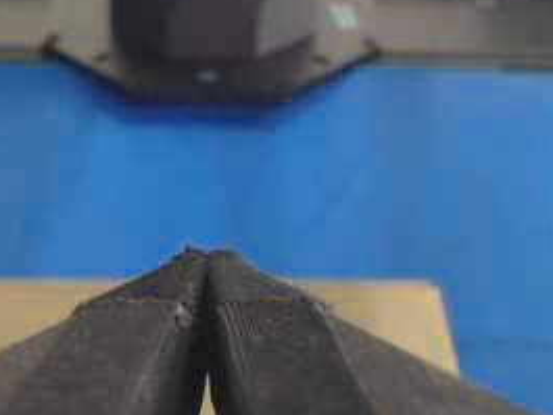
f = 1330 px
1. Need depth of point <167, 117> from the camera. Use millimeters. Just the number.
879
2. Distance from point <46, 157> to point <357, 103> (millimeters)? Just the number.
219
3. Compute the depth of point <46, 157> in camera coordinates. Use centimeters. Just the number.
82.5
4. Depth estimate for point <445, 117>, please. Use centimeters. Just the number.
89.1
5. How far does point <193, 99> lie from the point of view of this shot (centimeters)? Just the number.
88.4
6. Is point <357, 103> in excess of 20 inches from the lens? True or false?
true
